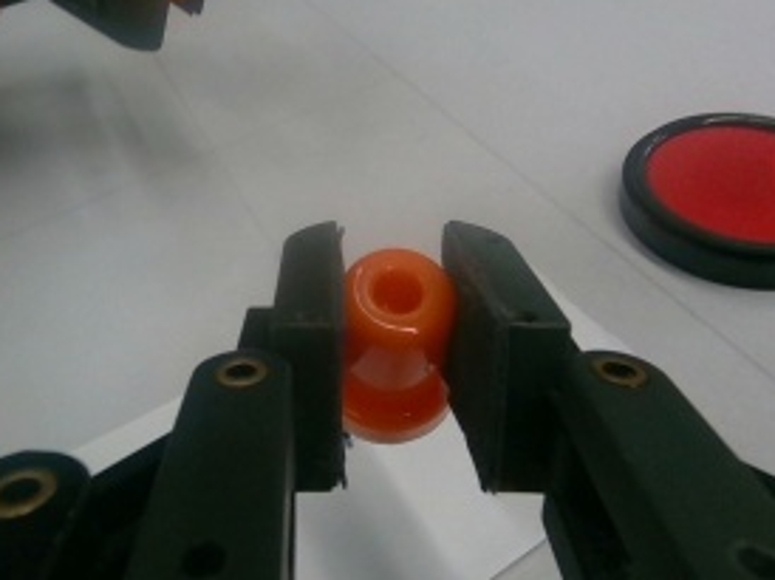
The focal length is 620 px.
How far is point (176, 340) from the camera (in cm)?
19.7
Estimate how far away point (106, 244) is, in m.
0.235
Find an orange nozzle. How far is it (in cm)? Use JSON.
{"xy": [400, 295], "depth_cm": 8.5}
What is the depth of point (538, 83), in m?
0.263
